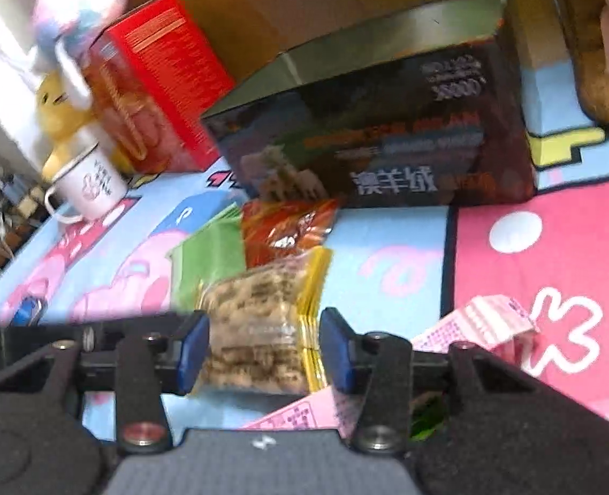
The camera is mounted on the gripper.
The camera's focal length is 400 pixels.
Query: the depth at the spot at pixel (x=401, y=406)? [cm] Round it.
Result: Around 7 centimetres.
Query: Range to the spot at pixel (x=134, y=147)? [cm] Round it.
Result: Around 47 centimetres.
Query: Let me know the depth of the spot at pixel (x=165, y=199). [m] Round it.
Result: Around 0.40 metres.
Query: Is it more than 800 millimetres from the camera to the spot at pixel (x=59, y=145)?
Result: No.
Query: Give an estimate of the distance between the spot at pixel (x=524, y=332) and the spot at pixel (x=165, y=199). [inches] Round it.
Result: Around 15 inches.
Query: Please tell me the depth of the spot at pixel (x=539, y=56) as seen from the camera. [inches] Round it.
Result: Around 10 inches.
